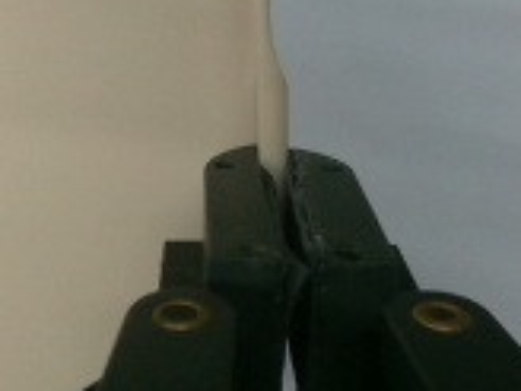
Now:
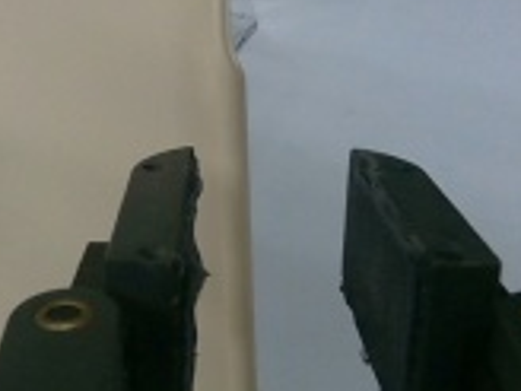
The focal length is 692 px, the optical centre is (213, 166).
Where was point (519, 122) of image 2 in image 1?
out of view
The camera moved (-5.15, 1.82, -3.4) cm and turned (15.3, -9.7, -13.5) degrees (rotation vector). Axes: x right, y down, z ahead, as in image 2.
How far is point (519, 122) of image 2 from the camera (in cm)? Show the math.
Same point in image 1: out of view, so can't triangulate
Depth: about 29.7 cm
